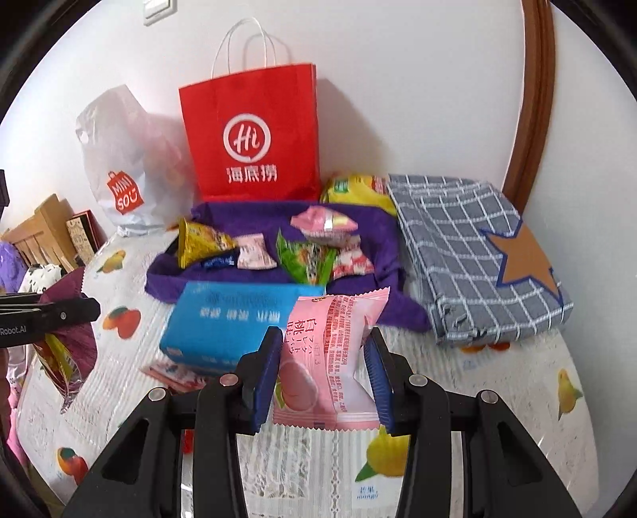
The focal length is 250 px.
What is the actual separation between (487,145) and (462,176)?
0.338 ft

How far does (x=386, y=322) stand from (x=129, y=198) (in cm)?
49.9

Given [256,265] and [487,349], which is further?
[256,265]

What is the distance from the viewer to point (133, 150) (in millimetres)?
291

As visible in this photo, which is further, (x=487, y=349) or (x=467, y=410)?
(x=487, y=349)

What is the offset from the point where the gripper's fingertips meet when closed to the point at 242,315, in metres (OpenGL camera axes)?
(-0.072, -0.003, -0.076)

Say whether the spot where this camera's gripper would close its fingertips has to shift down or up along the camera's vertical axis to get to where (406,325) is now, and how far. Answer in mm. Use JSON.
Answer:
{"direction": "down", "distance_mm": 24}

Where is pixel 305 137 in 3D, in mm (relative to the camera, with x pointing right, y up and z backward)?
(-27, 202, -334)

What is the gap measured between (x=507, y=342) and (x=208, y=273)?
1.346 feet

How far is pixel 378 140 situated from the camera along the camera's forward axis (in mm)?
432

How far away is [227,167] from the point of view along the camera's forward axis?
0.38 metres

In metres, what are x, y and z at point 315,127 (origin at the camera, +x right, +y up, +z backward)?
(-0.012, 0.220, -0.330)

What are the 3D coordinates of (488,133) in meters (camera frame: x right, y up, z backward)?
(0.363, 0.302, -0.384)

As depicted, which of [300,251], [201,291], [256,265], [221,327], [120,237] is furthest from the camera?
[120,237]

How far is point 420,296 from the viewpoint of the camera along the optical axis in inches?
11.10

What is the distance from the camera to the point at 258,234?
0.37m

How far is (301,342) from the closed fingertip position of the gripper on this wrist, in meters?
0.03

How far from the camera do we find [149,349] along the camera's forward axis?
9.21 inches

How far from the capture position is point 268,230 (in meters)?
0.40

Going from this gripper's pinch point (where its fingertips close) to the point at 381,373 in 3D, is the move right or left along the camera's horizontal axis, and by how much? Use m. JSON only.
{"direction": "right", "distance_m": 0.019}

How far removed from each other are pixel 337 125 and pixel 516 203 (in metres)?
0.46

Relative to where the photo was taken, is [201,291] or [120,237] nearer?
[201,291]

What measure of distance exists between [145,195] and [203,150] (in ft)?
0.46

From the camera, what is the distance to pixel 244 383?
7.4 centimetres

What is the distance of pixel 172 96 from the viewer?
0.35m

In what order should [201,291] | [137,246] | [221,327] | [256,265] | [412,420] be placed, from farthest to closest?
[137,246], [256,265], [201,291], [221,327], [412,420]

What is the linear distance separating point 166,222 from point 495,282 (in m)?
0.59
